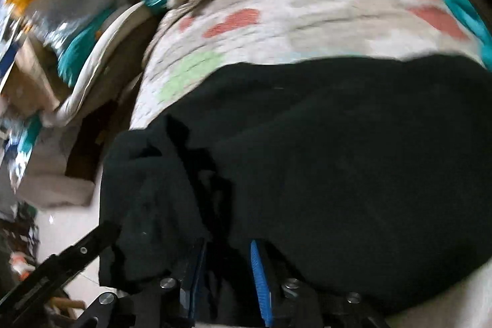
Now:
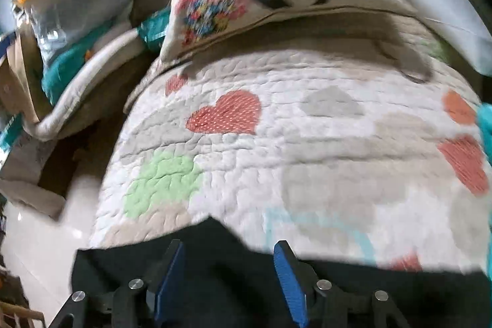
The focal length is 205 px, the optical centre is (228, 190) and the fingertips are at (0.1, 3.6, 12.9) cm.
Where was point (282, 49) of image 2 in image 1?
out of view
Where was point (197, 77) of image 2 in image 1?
[203, 13]
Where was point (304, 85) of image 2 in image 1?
out of view
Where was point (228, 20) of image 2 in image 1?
out of view
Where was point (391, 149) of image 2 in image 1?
[366, 12]
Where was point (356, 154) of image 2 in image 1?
[339, 17]
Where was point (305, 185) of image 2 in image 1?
[306, 38]
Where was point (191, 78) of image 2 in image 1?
[199, 15]
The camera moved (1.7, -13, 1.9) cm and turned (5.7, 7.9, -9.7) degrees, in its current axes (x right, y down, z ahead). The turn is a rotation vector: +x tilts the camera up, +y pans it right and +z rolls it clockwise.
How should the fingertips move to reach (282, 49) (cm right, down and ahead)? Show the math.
Same point in image 1: out of view, so can't triangulate
Depth by eye ≈ 23.3 cm
Right of the camera ≈ 7.6 cm
Down from the camera ≈ -20.0 cm
Offset = (right, down, depth) - fingertips = (7.6, -20.0, 23.3) - (0.1, 3.6, 12.9) = (7.5, -23.6, 10.4) cm
Would the fingertips close on that exact spot? no
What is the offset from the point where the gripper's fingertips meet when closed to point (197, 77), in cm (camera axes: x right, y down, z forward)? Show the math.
Same point in image 1: (203, 13)
Lens distortion: too large to triangulate
Depth by eye ≈ 27.3 cm
Right of the camera ≈ -4.8 cm
Down from the camera ≈ -17.0 cm
Offset = (right, down, depth) - fingertips = (-4.8, -17.0, 27.3) - (0.1, 3.6, 12.9) = (-4.9, -20.6, 14.4) cm
Would the fingertips close on that exact spot? no
